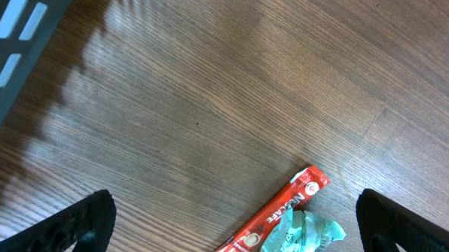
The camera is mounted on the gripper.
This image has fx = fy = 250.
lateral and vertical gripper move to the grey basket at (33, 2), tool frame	Left: 12cm, up: 7cm.
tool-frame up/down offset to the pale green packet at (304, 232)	Down: 12cm.
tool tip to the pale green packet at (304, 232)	16cm.
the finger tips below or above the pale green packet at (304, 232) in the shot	Above.
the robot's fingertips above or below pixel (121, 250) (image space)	Above.
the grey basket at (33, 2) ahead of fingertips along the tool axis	9cm.
